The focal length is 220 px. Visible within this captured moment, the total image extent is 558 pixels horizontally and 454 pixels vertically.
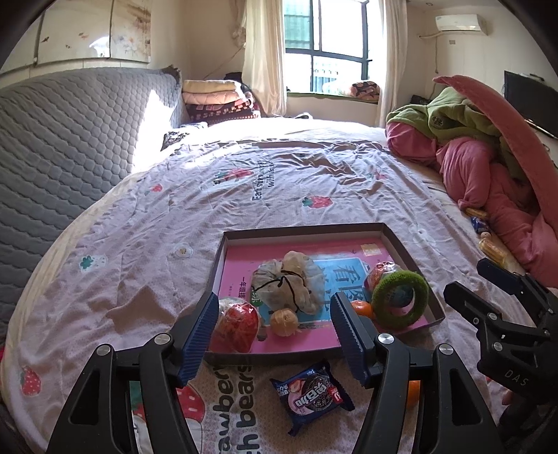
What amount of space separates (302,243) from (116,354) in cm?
34.1

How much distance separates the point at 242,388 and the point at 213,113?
190.3 centimetres

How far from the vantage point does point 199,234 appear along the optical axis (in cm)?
39.6

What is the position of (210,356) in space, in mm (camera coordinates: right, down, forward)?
(-73, 137, 193)

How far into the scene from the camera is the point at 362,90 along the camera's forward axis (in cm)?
232.1

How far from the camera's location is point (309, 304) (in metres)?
0.249

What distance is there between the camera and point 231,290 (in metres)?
0.297

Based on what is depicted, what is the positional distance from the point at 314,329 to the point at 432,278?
0.228m

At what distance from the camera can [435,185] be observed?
2.032 ft

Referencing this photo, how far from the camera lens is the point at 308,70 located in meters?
2.719

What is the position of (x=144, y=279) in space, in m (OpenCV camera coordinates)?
(-0.215, 0.081, 0.293)

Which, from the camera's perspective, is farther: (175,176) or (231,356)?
(175,176)

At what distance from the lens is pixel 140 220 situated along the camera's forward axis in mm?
441

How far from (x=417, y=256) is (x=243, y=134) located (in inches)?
39.02

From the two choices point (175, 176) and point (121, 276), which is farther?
point (175, 176)

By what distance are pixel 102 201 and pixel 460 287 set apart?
0.852 metres

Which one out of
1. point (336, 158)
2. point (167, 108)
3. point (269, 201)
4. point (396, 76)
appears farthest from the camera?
point (396, 76)

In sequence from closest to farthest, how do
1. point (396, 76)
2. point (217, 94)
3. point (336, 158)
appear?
point (336, 158)
point (217, 94)
point (396, 76)

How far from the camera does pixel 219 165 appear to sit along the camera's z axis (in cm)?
68.5

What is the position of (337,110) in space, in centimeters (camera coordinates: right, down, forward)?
(77.1, -154.3, 251.7)

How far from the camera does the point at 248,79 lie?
2.094 m

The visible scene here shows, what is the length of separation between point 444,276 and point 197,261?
1.407 feet

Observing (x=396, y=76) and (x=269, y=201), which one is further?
(x=396, y=76)
